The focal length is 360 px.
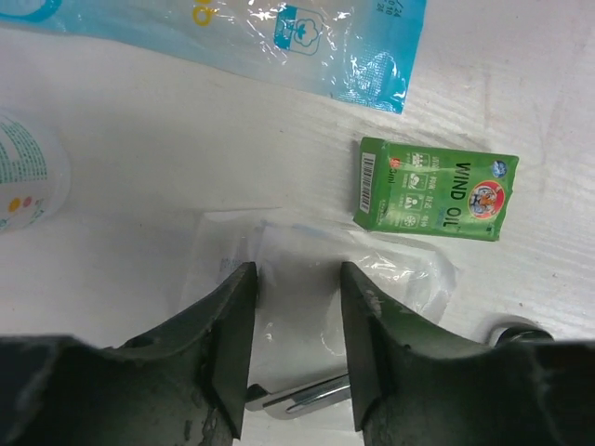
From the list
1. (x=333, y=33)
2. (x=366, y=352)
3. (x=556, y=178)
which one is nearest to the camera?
(x=366, y=352)

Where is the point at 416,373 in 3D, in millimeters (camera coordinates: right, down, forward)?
(16, 22, 51)

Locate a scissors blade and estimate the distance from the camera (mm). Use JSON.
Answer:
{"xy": [310, 395], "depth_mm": 164}

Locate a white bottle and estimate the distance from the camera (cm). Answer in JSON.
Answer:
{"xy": [23, 177], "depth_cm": 11.2}

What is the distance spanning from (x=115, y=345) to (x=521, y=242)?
185 millimetres

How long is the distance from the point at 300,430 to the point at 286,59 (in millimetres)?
166

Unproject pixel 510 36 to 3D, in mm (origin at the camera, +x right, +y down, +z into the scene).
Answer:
(83, -75, 144)

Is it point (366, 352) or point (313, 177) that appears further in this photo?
point (313, 177)

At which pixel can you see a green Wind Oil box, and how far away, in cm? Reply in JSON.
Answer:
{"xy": [435, 189], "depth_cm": 13.4}

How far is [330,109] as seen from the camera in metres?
0.14

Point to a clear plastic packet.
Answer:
[409,274]

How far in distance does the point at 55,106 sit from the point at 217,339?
11.5 cm

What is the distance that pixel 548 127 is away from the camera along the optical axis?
0.15 m

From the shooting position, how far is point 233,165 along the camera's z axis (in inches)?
5.68

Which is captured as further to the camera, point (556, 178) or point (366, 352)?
point (556, 178)

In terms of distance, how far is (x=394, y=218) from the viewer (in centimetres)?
13.6

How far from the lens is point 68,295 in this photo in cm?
14.9

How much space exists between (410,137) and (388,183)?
30mm

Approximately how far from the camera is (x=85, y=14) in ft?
0.40

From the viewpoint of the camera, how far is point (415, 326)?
0.08 m

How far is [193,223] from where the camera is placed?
0.15 m
